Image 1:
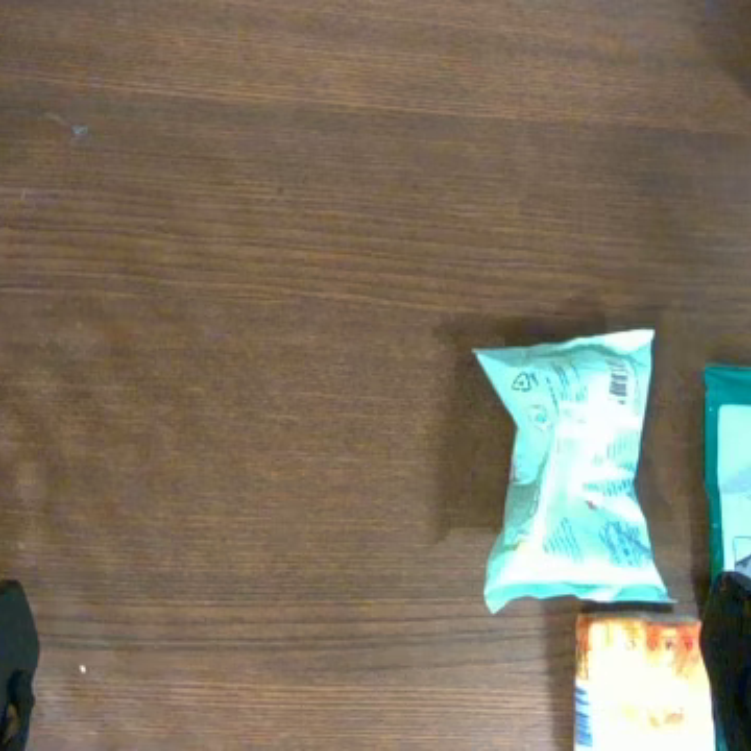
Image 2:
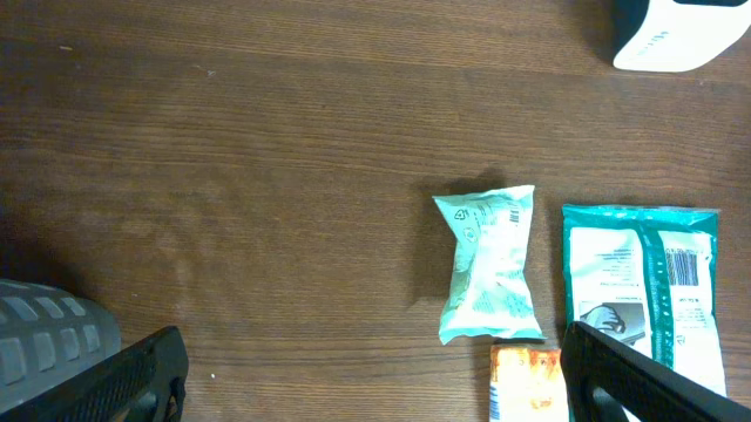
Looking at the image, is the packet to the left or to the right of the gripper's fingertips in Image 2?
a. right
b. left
a

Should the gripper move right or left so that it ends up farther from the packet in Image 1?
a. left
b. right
a

